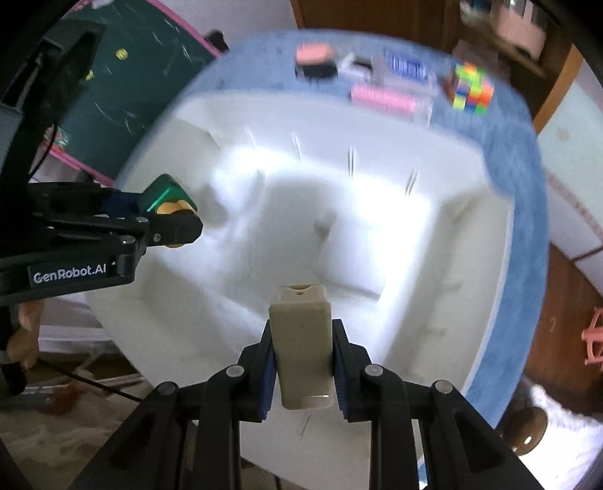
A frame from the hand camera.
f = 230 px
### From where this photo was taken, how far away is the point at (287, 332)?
3.6 inches

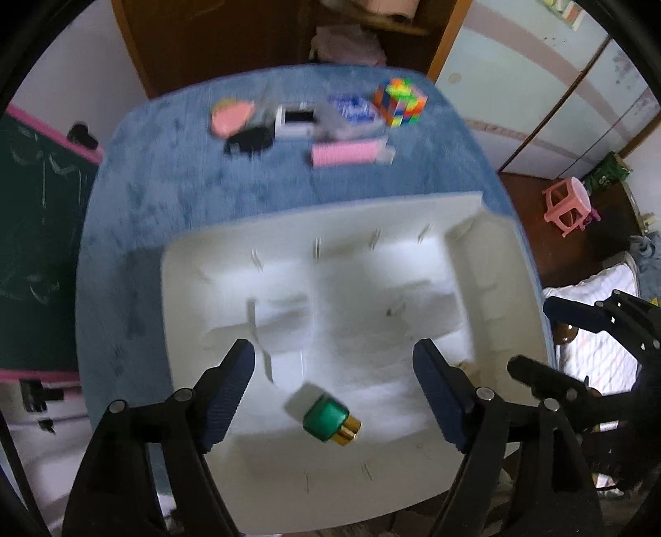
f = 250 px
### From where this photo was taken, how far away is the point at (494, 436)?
2.0 inches

